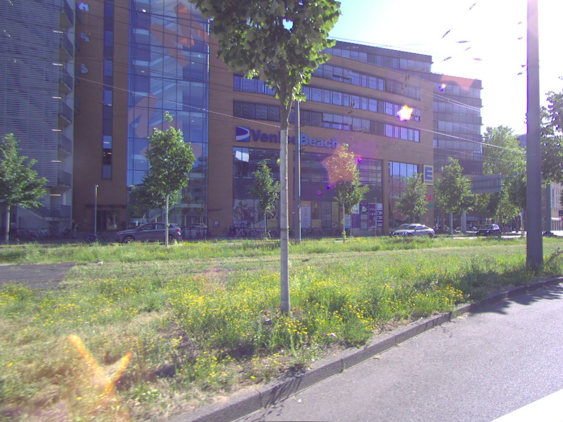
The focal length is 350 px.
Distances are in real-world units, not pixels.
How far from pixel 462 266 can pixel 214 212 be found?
111 ft

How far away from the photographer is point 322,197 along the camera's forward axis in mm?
45718

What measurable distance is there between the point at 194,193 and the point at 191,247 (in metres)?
21.5

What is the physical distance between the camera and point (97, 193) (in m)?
38.1

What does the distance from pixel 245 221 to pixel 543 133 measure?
33543mm

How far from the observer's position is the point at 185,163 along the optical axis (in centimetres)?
1814

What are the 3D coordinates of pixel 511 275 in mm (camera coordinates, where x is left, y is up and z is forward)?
(-5267, -1419, 7731)

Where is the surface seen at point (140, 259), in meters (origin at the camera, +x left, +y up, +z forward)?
(5.66, -1.85, 14.10)

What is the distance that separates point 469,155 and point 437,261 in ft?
192

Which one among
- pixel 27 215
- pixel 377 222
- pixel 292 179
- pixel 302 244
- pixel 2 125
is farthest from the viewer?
pixel 377 222

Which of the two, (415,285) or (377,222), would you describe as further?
(377,222)

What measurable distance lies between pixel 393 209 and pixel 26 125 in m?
44.7

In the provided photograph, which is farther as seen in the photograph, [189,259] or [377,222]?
[377,222]

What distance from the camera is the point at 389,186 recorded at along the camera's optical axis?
50.6 metres

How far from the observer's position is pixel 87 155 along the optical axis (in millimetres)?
37910

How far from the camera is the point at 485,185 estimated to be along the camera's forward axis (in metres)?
43.0

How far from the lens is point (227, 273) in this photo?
1047 cm

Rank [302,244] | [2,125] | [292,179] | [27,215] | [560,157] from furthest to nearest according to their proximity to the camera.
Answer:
[292,179] > [27,215] > [2,125] > [302,244] > [560,157]

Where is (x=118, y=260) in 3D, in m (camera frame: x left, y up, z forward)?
(6.31, -1.85, 13.67)

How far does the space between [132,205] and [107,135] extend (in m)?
7.93

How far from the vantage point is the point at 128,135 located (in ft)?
117

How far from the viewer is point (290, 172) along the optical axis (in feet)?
144

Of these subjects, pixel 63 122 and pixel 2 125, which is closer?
pixel 2 125
